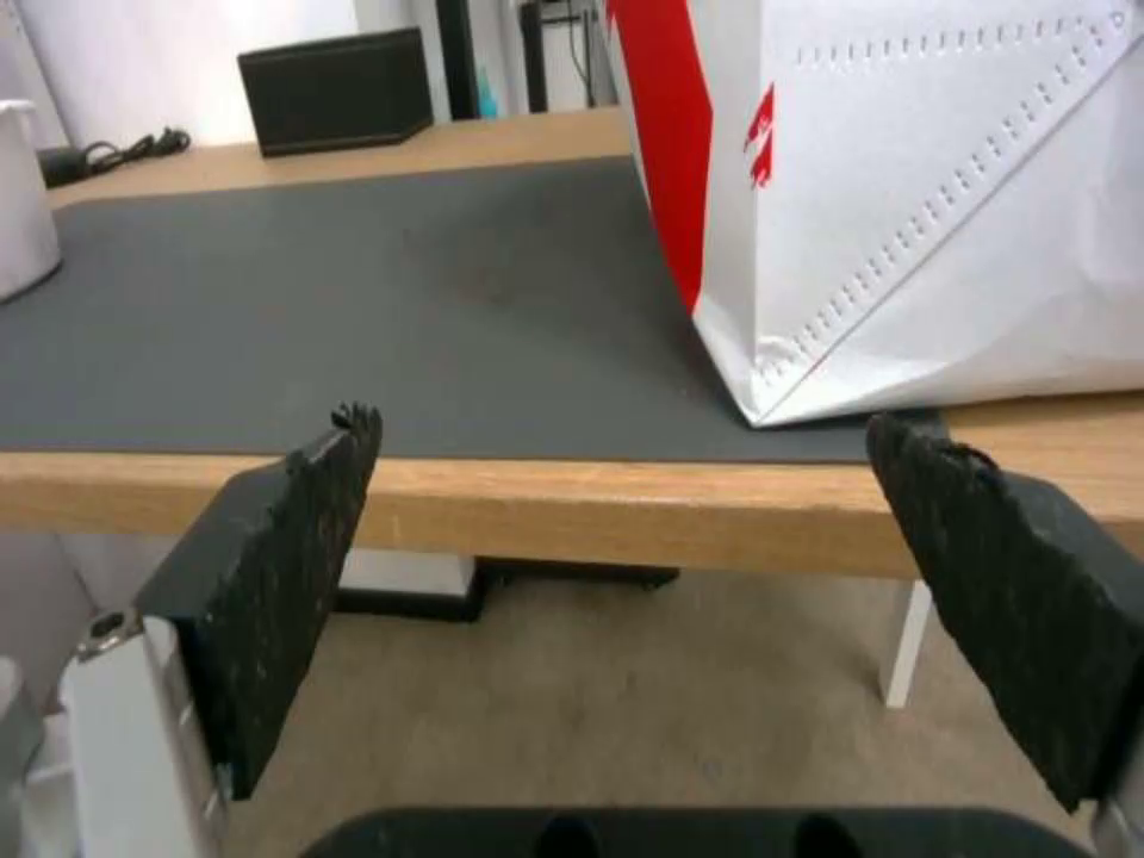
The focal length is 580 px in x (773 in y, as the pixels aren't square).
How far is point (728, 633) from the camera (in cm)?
115.6
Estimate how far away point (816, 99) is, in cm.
18.6
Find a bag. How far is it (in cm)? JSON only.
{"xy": [895, 186], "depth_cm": 19.3}
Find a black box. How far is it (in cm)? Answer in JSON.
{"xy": [335, 93], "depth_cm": 72.1}
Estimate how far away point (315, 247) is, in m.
0.452
